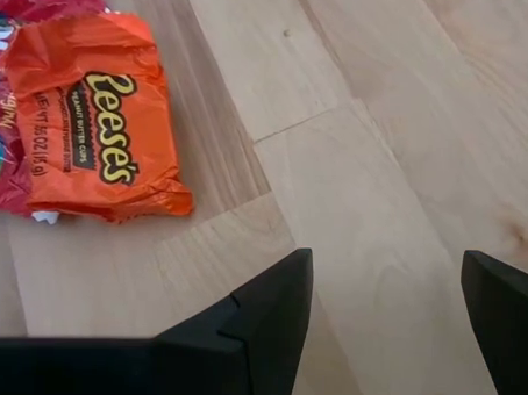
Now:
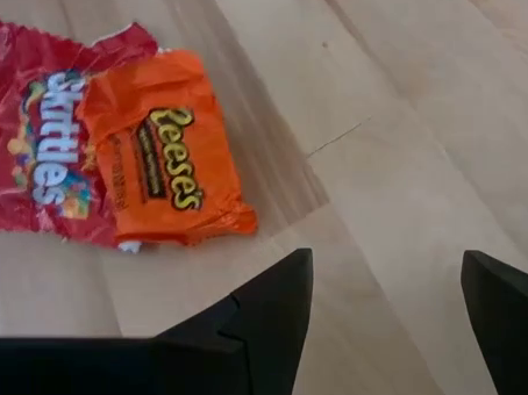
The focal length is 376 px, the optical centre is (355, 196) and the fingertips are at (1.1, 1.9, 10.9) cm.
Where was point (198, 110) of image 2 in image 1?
[142, 80]
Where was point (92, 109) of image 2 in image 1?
[17, 62]
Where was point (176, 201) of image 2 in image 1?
[105, 173]
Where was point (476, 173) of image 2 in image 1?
[419, 180]
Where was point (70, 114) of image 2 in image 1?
out of view
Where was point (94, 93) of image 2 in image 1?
[22, 45]
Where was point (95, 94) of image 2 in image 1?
[23, 46]
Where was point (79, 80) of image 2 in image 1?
[6, 28]
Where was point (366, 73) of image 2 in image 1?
[324, 69]
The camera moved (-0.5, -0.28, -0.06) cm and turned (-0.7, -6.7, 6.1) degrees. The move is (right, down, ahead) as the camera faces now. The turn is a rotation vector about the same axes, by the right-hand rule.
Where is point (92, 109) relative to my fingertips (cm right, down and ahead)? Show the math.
Same point in image 1: (17, 62)
Lens distortion: small
With the camera's turn undone = (17, 62) rotated by (0.7, 6.7, -6.1) degrees = (77, 101)
Shift in x = 77 - 92 = -15 px
Pixels from centre = 77 - 355 = -278 px
Depth = (focal length × move right - pixels from centre × move ahead) / shift = (376 × (-0.5) - (-278) × (-0.06)) / (-15) = (-188 - 16.68) / (-15) = -204.68 / (-15) = 13.6 cm
Right of the camera = (x - centre x) × depth / focal length = (92 - 355) × 13.6 / 376 = -9.5 cm
Down from the camera = (y - centre y) × depth / focal length = (109 - 196) × 13.6 / 376 = -3.1 cm
Offset = (right, down, depth) - fingertips = (-9.5, -3.1, 13.6) - (1.1, 1.9, 10.9) = (-10.6, -5.0, 2.7) cm
If I closed now, would that point be between the fingertips? no
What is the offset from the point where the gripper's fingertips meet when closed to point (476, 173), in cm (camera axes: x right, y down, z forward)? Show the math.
Same point in image 1: (419, 180)
Lens distortion: small
With the camera's turn undone = (419, 180) rotated by (0.7, 6.7, -6.1) degrees = (463, 166)
Shift in x = 463 - 476 = -13 px
Pixels from centre = 463 - 355 = 108 px
Depth = (focal length × move right - pixels from centre × move ahead) / shift = (376 × (-0.5) - 108 × (-0.06)) / (-13) = (-188 - (-6.48)) / (-13) = -181.52 / (-13) = 14.0 cm
Right of the camera = (x - centre x) × depth / focal length = (476 - 355) × 14.0 / 376 = 4.5 cm
Down from the camera = (y - centre y) × depth / focal length = (173 - 196) × 14.0 / 376 = -0.9 cm
Offset = (right, down, depth) - fingertips = (4.5, -0.9, 14.0) - (1.1, 1.9, 10.9) = (3.4, -2.8, 3.1) cm
If I closed now, would that point be between the fingertips? no
